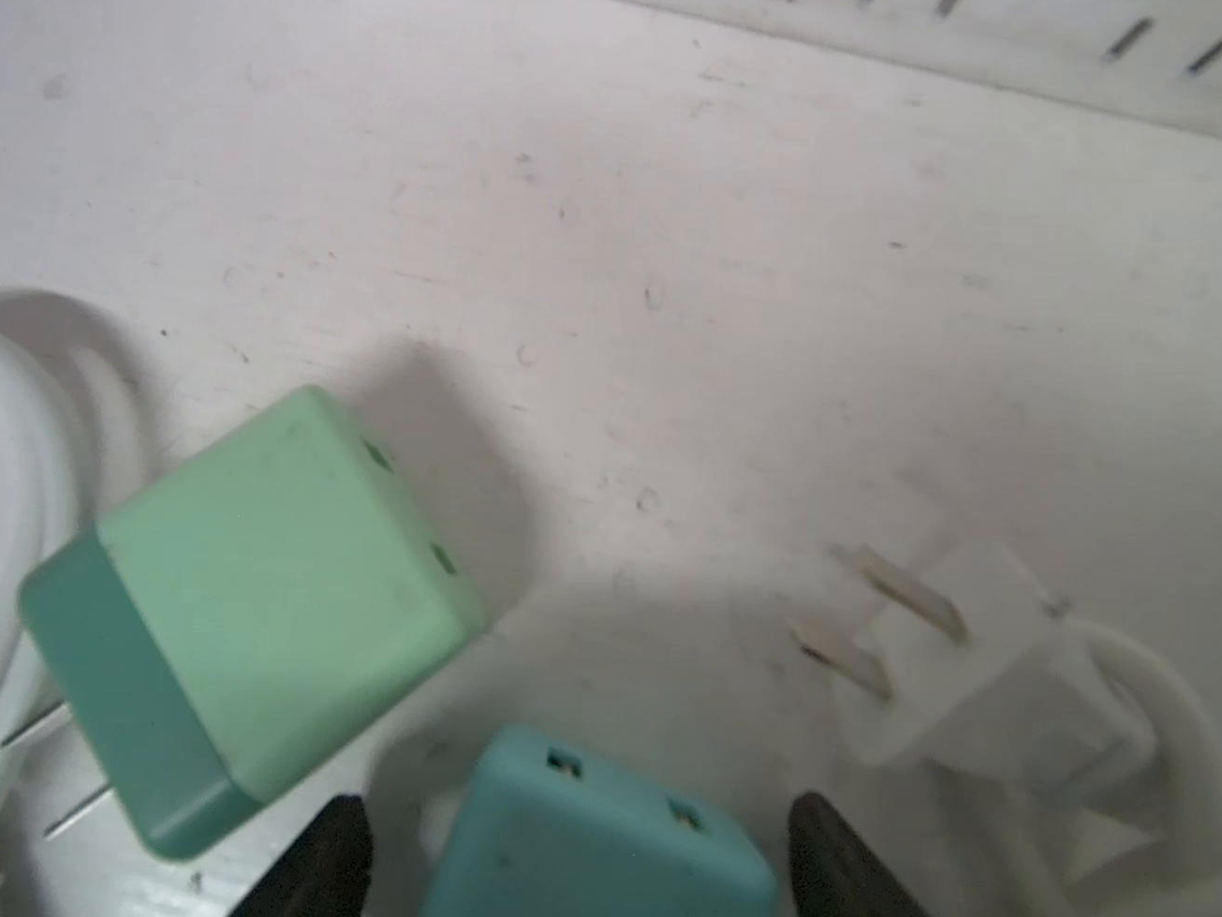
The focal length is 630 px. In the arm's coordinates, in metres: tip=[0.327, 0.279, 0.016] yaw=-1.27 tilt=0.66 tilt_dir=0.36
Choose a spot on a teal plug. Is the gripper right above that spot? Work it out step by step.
Teal plug: at (579, 894)
Spot straight below the gripper: (572, 825)
Error right in the image ~ 0.002 m
Error up in the image ~ -0.001 m
Image right, in the arm's axes = (cos(yaw), sin(yaw)) = (cos(-1.27), sin(-1.27)) = (0.296, -0.955)
Image up, in the arm's axes = (-sin(yaw), cos(yaw)) = (0.955, 0.296)
Move = error right * image right + error up * image up = 0.002 * (0.296, -0.955) + (-0.001) * (0.955, 0.296) = (0.000, -0.002) m
Target = tip + move = (0.327, 0.279) + (0.000, -0.002) = (0.327, 0.277) m
Length of the move = sqrt(0.000**2 + (-0.002)**2) = 0.002 m
Lined up (within 0.02 m)? 0.002 < 0.02, so yes
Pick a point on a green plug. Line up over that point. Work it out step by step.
Green plug: at (257, 613)
Spot straight below the gripper: (572, 825)
Error right in the image ~ -0.038 m
Error up in the image ~ 0.031 m
Image right, in the arm's axes = (cos(yaw), sin(yaw)) = (cos(-1.27), sin(-1.27)) = (0.296, -0.955)
Image up, in the arm's axes = (-sin(yaw), cos(yaw)) = (0.955, 0.296)
Move = error right * image right + error up * image up = -0.038 * (0.296, -0.955) + 0.031 * (0.955, 0.296) = (0.018, 0.045) m
Target = tip + move = (0.327, 0.279) + (0.018, 0.045) = (0.345, 0.324) m
Length of the move = sqrt(0.018**2 + 0.045**2) = 0.048 m
Lined up already (within 0.02 m)? 0.048 >= 0.02, so no
